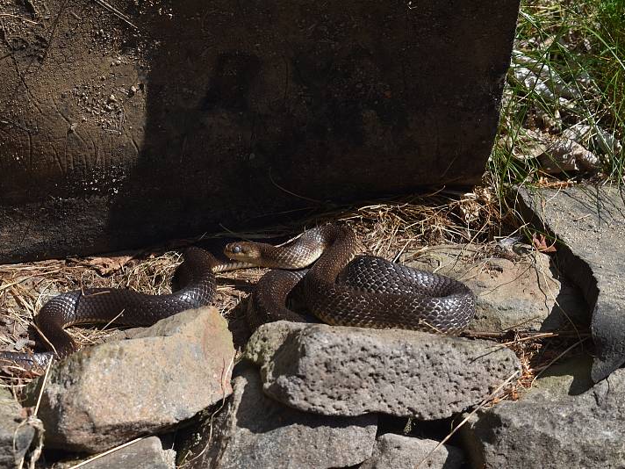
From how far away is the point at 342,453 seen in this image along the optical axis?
3.78m

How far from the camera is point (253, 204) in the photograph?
17.5 ft

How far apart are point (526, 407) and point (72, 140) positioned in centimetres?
300

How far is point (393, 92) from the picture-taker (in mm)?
4924

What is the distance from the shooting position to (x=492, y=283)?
473cm

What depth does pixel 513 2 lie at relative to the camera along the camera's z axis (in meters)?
4.60

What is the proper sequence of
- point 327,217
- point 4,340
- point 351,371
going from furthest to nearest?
point 327,217
point 4,340
point 351,371

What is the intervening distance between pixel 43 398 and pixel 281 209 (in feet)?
7.68

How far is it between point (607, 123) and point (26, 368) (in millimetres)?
4488

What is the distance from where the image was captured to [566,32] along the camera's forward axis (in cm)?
610

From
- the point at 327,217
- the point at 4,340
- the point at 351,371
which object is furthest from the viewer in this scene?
the point at 327,217

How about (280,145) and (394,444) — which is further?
(280,145)

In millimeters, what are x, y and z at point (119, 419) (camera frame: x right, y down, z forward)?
(-889, 853, 3523)

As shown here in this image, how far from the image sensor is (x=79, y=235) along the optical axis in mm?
5020

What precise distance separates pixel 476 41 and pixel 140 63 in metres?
2.06

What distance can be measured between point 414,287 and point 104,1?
96.7 inches

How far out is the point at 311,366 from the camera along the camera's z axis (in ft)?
11.8

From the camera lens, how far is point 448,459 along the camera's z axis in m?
3.92

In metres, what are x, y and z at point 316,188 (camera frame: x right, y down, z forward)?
(0.03, -0.32, 5.35)

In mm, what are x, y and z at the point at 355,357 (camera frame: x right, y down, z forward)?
(205, 589, 3658)

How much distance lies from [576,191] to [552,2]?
1831 millimetres

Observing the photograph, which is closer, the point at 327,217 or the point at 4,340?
the point at 4,340
